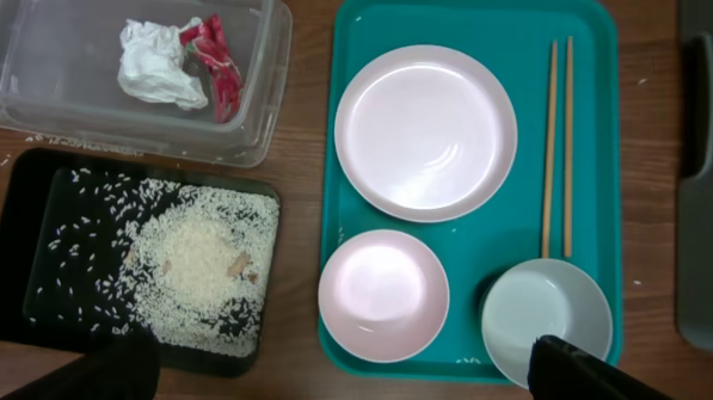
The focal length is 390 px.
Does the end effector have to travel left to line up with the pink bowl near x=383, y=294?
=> no
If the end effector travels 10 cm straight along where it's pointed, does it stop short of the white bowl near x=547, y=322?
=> yes
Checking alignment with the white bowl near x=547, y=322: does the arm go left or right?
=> Easy: right.
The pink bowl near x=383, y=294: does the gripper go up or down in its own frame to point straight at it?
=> In gripper coordinates, the vertical direction toward the pink bowl near x=383, y=294 is down.
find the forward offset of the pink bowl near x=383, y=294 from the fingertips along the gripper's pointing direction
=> 244 mm ahead.
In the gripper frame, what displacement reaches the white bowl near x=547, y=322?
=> The gripper should go 204 mm right, 200 mm down and 232 mm forward.
